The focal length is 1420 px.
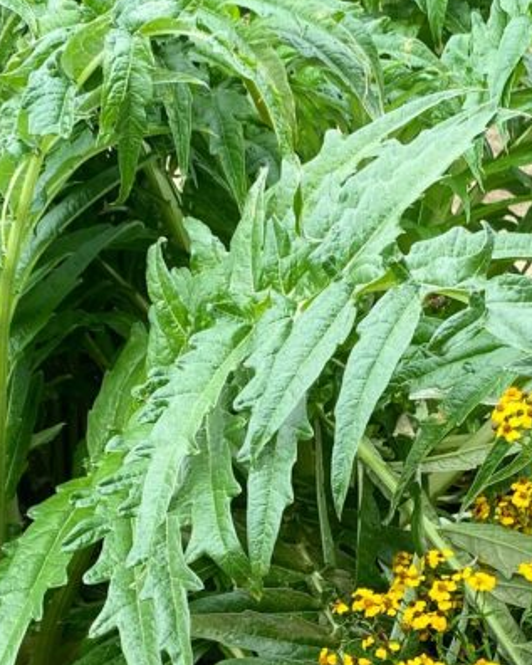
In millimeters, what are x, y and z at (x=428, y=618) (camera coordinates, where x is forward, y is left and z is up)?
(1251, -144, -253)

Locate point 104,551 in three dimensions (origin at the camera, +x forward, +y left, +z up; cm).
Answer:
(112, 13, -17)

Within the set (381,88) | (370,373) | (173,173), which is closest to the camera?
(370,373)

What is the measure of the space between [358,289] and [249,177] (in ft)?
1.98

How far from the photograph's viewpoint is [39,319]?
145 centimetres

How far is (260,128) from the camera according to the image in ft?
5.35

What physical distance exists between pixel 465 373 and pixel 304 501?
54 cm

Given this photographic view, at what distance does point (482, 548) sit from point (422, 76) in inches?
20.3

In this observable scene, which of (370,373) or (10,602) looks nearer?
(370,373)

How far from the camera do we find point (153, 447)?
1.05m

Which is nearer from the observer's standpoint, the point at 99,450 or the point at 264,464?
the point at 264,464

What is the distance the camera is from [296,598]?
1.42 metres

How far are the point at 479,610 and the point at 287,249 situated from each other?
419mm

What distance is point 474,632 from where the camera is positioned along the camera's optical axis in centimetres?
151

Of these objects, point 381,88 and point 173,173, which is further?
point 173,173

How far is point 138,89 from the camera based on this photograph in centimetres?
113

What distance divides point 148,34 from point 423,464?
58 cm

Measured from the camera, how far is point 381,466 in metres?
1.40

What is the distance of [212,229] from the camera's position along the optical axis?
1.73 meters

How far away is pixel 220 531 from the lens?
3.46ft

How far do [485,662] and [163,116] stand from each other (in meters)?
0.66

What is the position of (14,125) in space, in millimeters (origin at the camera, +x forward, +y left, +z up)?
(1226, 217, 178)

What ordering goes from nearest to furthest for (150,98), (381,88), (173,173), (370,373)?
(370,373), (150,98), (381,88), (173,173)
